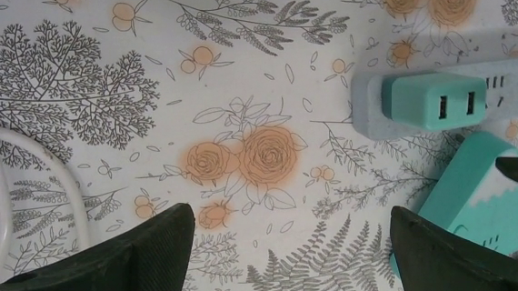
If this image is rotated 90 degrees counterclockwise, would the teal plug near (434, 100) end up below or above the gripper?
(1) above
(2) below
(1)
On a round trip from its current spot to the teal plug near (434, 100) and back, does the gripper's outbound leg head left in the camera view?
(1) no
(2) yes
(1)
